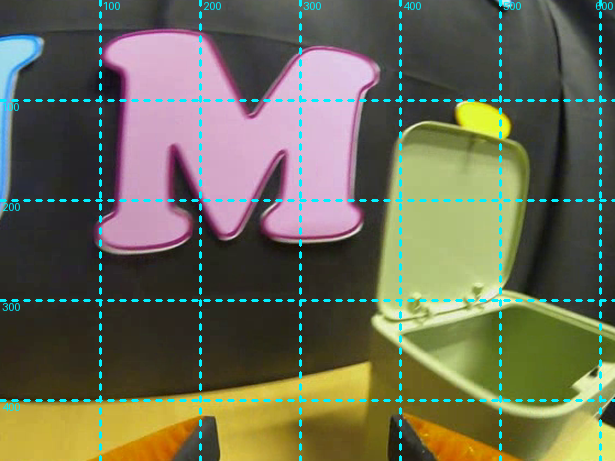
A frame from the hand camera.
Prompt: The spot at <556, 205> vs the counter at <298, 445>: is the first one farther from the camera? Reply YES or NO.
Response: YES

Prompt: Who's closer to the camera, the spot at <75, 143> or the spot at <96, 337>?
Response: the spot at <75, 143>

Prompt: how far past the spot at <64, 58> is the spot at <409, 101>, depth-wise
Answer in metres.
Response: 0.185 m

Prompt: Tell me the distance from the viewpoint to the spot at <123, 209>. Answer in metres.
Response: 0.392 m

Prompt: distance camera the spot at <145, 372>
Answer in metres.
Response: 0.467 m

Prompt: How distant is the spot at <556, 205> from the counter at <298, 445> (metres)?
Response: 0.818 m

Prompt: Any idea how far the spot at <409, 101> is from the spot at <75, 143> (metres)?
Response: 0.468 m

